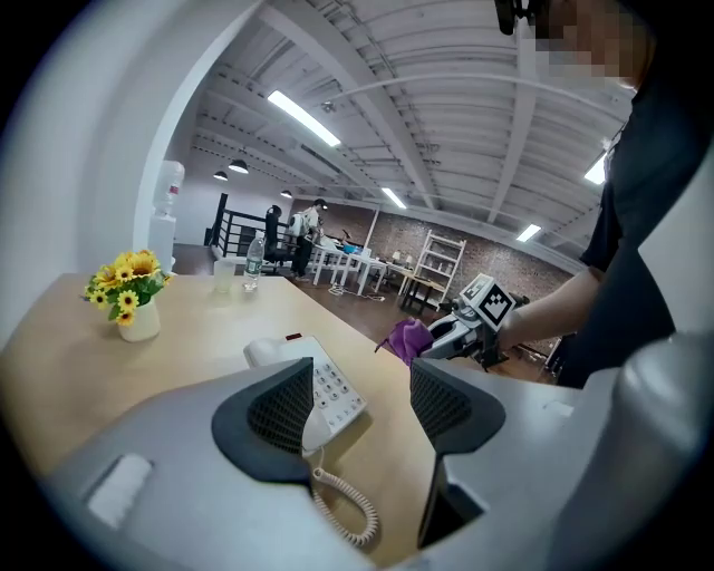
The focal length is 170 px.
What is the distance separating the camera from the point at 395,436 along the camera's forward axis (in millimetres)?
252

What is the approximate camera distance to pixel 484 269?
402.0 centimetres

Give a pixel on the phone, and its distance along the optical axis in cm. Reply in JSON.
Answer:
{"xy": [338, 389], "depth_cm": 29.0}

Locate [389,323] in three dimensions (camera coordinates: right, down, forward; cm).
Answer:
(54.8, 72.3, 284.6)

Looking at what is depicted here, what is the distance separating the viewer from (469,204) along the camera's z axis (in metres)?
3.41

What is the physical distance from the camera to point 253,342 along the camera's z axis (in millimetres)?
266

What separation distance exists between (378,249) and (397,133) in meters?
3.69

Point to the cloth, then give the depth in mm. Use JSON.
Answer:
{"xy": [406, 336], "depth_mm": 274}

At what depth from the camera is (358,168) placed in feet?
12.47

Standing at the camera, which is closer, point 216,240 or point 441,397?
point 441,397

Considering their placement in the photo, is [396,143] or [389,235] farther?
[389,235]

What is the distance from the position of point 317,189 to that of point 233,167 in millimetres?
2846

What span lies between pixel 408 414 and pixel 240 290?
2.251ft

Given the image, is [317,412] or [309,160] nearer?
[317,412]

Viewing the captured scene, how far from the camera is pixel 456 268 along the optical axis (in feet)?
14.36

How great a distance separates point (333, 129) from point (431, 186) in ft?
8.21

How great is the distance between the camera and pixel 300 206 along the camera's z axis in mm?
5410

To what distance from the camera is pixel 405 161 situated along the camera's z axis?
8.364 ft

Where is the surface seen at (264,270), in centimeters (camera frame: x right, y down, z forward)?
(-155.8, -20.1, 260.0)
